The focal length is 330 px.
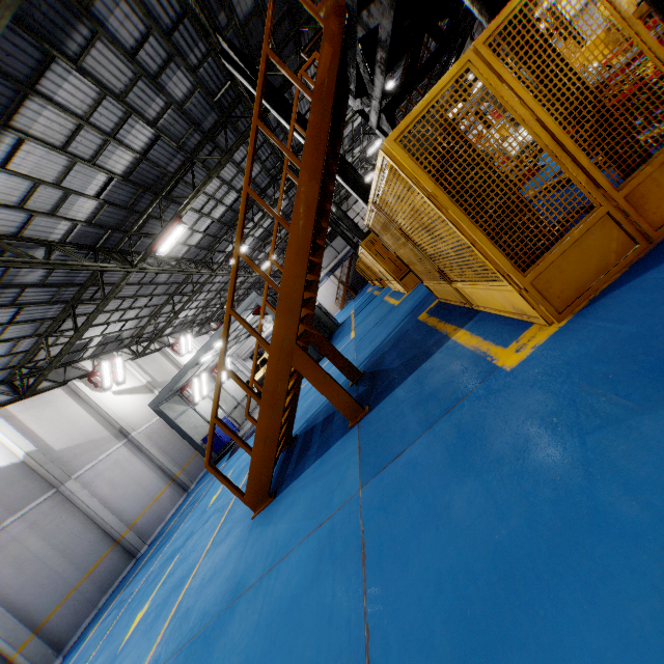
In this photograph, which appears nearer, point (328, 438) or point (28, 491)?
point (328, 438)

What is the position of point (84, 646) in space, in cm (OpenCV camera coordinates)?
(-611, 777, 820)

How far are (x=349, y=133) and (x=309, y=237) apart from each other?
75.1 feet

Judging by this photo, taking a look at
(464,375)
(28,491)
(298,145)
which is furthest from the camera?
(298,145)

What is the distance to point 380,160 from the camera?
3.16 meters

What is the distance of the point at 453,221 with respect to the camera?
2996mm

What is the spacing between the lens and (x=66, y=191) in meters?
9.38

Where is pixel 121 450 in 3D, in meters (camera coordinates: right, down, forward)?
(-9.98, 5.64, 15.77)

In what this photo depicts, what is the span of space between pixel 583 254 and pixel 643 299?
679mm

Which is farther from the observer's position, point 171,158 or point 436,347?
point 171,158

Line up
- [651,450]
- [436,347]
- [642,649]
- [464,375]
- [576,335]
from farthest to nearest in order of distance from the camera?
[436,347] → [464,375] → [576,335] → [651,450] → [642,649]

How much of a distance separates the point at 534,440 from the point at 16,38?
10.3 m

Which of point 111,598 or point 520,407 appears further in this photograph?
point 111,598

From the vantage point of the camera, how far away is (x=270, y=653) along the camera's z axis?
8.66 feet

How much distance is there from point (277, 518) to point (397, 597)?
3045 millimetres

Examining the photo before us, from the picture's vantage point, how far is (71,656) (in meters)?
8.61

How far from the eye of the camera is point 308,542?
11.5 feet

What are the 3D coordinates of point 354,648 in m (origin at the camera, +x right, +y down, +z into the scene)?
(0.14, 1.97, 2.06)

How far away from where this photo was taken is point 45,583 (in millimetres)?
10352

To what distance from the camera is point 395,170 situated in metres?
3.46

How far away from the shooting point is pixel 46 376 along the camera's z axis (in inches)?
554

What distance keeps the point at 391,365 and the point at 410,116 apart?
411cm

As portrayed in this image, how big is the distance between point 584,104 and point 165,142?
39.4 ft
